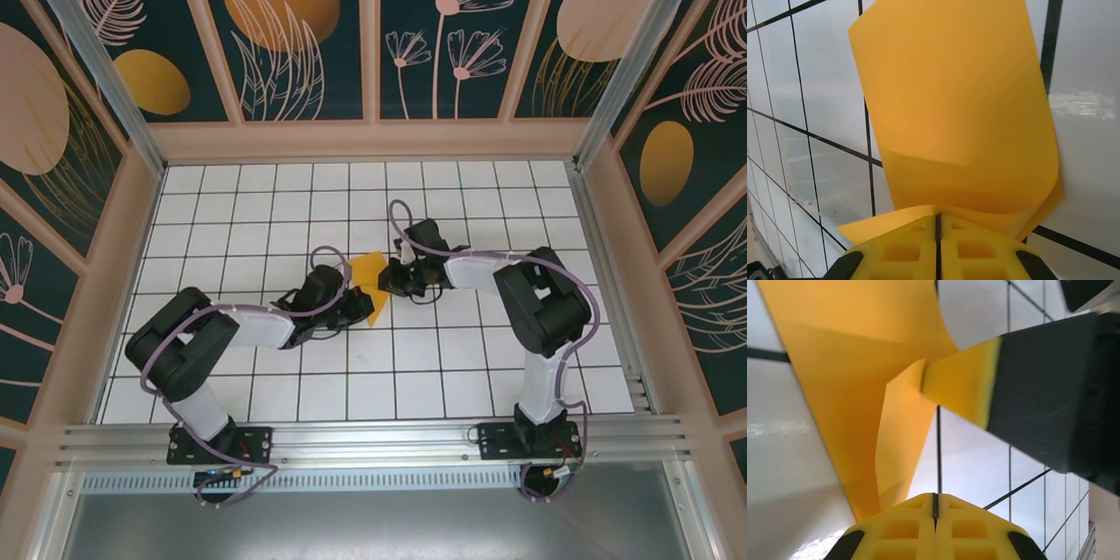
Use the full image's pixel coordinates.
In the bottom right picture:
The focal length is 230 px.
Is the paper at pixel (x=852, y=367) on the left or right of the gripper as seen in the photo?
It's left for the paper at pixel (x=852, y=367).
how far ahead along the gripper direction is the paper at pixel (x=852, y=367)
Still 0.033 meters.
